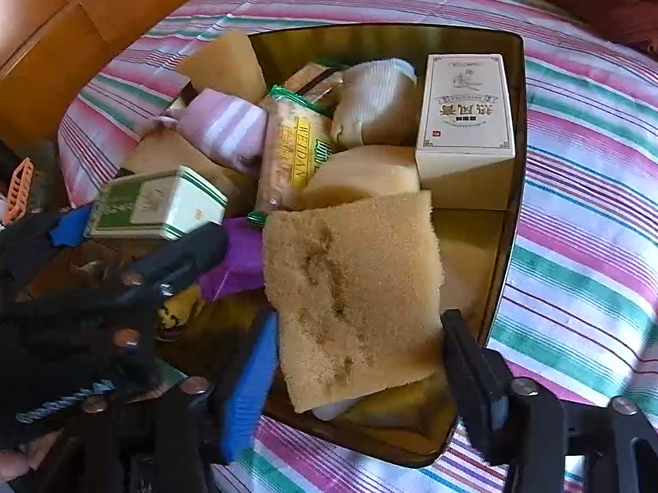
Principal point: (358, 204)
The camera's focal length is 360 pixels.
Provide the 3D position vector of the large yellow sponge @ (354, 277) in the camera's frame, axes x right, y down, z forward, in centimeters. -0.1, 1.8, 11.3
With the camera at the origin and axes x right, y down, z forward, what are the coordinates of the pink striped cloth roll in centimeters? -8.7, -6.2, 21.9
